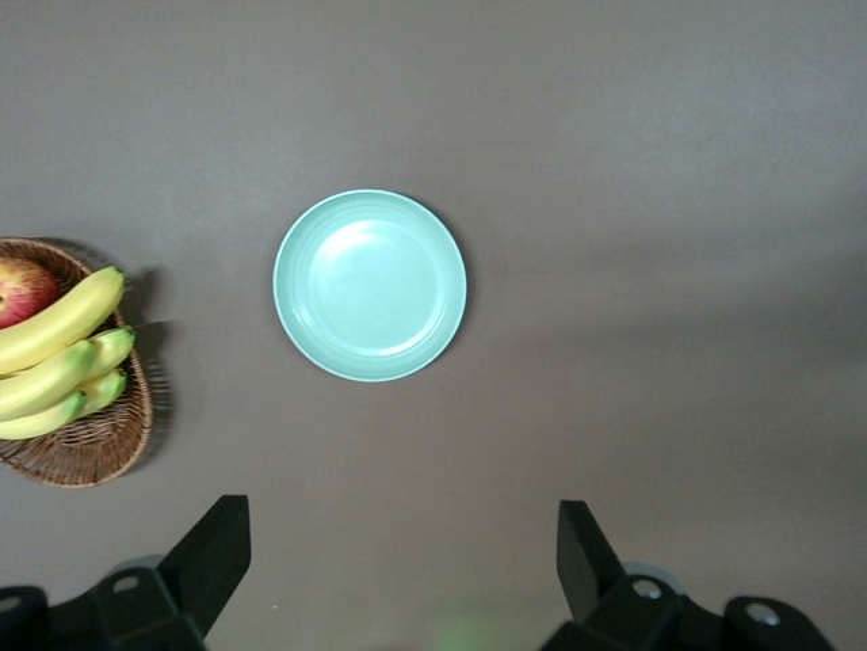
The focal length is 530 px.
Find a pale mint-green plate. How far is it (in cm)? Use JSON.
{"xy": [369, 270], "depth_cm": 55.5}
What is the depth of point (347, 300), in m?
0.562
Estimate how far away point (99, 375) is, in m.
0.524
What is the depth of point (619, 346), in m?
0.572
